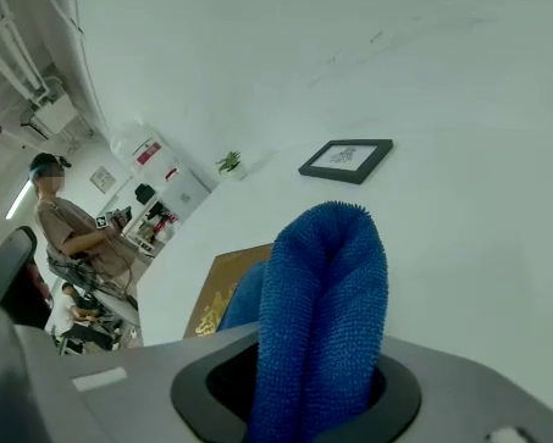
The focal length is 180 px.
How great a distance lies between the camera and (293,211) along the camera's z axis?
0.302 meters

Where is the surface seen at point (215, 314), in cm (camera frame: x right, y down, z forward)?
(-6.5, 9.4, 17.5)

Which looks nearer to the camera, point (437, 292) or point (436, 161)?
point (437, 292)

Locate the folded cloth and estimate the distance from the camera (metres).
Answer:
(319, 294), 0.067 metres

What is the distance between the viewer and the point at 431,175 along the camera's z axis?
0.187 metres

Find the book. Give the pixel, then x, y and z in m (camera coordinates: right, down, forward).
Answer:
(225, 275), at (-0.061, 0.062, 0.209)

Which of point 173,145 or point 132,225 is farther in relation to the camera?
point 132,225

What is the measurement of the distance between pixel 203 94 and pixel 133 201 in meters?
4.696

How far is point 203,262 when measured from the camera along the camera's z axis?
359 millimetres

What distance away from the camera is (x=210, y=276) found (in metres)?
0.225

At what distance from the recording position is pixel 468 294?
0.093m

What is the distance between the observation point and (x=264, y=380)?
0.056m

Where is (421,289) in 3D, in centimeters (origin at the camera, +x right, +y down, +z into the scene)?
(12.2, 5.8, 12.1)

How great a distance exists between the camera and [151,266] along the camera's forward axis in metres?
0.536

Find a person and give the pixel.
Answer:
[62, 233]

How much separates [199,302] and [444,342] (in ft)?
0.801

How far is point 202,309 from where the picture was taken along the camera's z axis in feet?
0.627

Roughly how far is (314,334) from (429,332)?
11.4 cm

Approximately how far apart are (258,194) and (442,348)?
0.408 metres

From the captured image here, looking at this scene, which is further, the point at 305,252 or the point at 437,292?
the point at 437,292
